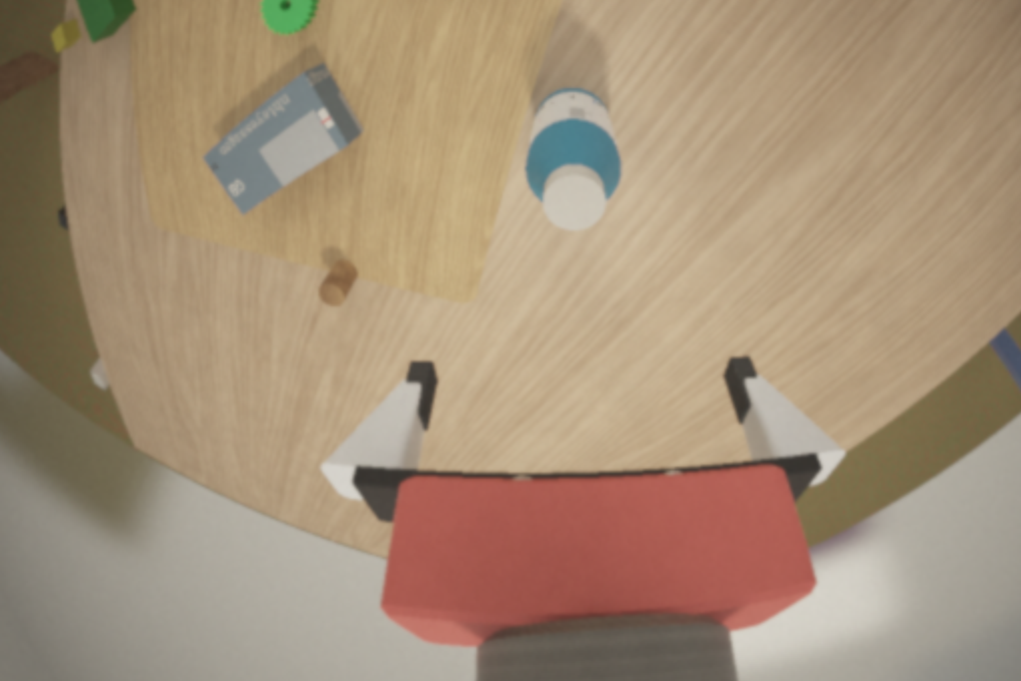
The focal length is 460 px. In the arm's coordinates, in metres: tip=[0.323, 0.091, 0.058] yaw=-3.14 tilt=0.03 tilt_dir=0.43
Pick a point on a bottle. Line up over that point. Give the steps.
Bottle: at (573, 159)
Going straight down, the gripper lands at: (578, 214)
Offset right in the picture ≈ -0.003 m
Offset up in the picture ≈ 0.021 m
Picture right, in the arm's axes = (cos(yaw), sin(yaw)) = (cos(-3.14), sin(-3.14)) = (-1.000, -0.002)
Picture up, in the arm's axes = (-sin(yaw), cos(yaw)) = (0.002, -1.000)
Move = offset right * picture right + offset up * picture up = -0.003 * (-1.000, -0.002) + 0.021 * (0.002, -1.000) = (0.003, -0.021) m
Target = tip + move = (0.323, 0.091) + (0.003, -0.021) = (0.326, 0.070) m
Length of the move = sqrt(0.003^2 + (-0.021)^2) = 0.021 m
Lined up already (within 0.02 m)? 0.021 >= 0.02, so no
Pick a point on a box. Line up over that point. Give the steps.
Box: at (283, 139)
Going straight down, the gripper lands at: (578, 214)
Offset right in the picture ≈ -0.216 m
Offset up in the picture ≈ 0.018 m
Picture right, in the arm's axes = (cos(yaw), sin(yaw)) = (cos(-3.14), sin(-3.14)) = (-1.000, -0.002)
Picture up, in the arm's axes = (-sin(yaw), cos(yaw)) = (0.002, -1.000)
Move = offset right * picture right + offset up * picture up = -0.216 * (-1.000, -0.002) + 0.018 * (0.002, -1.000) = (0.216, -0.018) m
Target = tip + move = (0.323, 0.091) + (0.216, -0.018) = (0.539, 0.073) m
Length of the move = sqrt(0.216^2 + (-0.018)^2) = 0.217 m
Lined up already (within 0.02 m)? 0.217 >= 0.02, so no
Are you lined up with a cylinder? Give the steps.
Cylinder: at (337, 283)
Going straight down, the gripper lands at: (578, 214)
Offset right in the picture ≈ -0.204 m
Offset up in the picture ≈ -0.118 m
Picture right, in the arm's axes = (cos(yaw), sin(yaw)) = (cos(-3.14), sin(-3.14)) = (-1.000, -0.002)
Picture up, in the arm's axes = (-sin(yaw), cos(yaw)) = (0.002, -1.000)
Move = offset right * picture right + offset up * picture up = -0.204 * (-1.000, -0.002) + (-0.118) * (0.002, -1.000) = (0.204, 0.118) m
Target = tip + move = (0.323, 0.091) + (0.204, 0.118) = (0.527, 0.209) m
Length of the move = sqrt(0.204^2 + 0.118^2) = 0.236 m
Lined up (within 0.02 m)? 0.236 >= 0.02, so no
